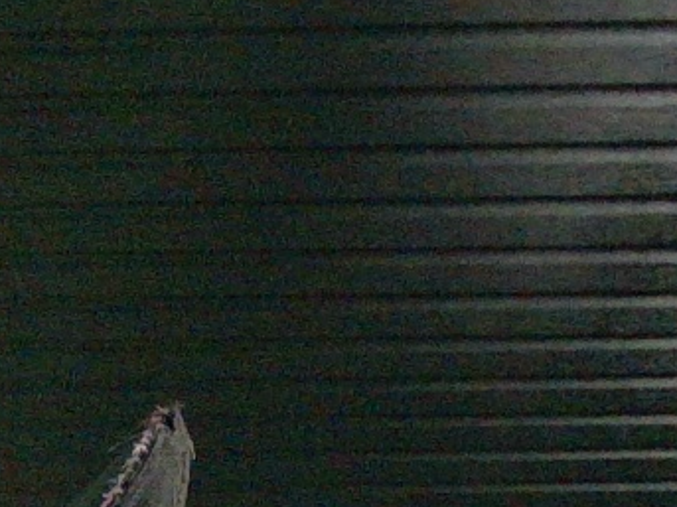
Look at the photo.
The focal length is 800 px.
Q: What depth would a depth sensor at the camera report for the point at (399,330)?
A: 32.6 centimeters, roughly.
Q: The point at (601,85) or the point at (326,403), which one's closer?
A: The point at (601,85) is closer to the camera.
Q: Which is the more faraway one, the point at (68,362) or the point at (563,139)?
A: The point at (68,362) sits farther back.
